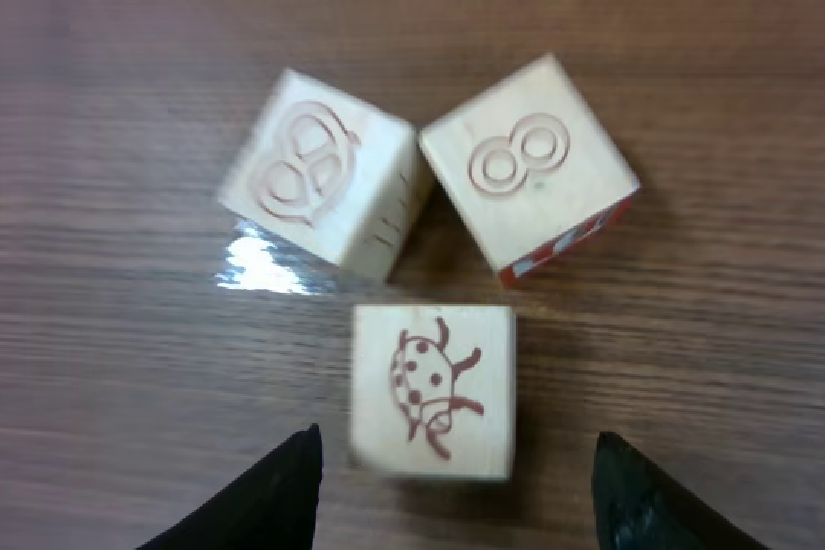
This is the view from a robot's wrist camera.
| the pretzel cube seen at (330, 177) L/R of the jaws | Left. |
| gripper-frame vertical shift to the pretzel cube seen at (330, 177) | 4.9 cm up. |
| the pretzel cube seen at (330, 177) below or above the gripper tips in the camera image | Above. |
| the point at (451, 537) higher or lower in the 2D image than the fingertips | Lower. |
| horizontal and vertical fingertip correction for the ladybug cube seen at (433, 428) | 0.4 cm to the left / 1.0 cm up. |
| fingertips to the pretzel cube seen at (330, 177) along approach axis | 2.1 cm. |
